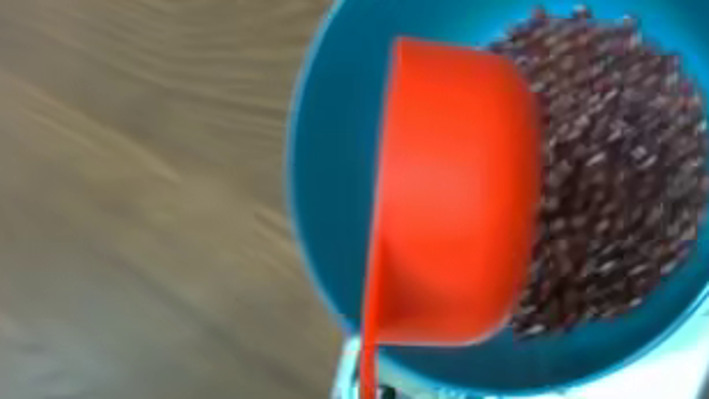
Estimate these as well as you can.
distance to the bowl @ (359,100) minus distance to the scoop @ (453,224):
0.176 m
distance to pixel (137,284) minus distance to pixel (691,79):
0.226 m
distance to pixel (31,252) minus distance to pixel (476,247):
0.425 m
